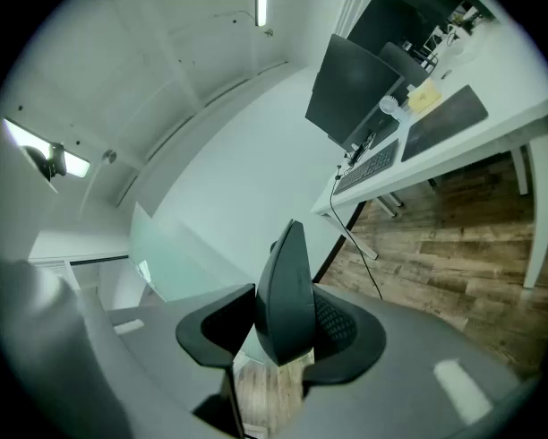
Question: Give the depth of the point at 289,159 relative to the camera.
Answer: Roughly 6.1 ft.

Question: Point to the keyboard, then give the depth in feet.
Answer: 368,164, 1.5 ft

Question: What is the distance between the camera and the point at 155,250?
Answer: The camera is 5.5 ft from the point at 155,250.

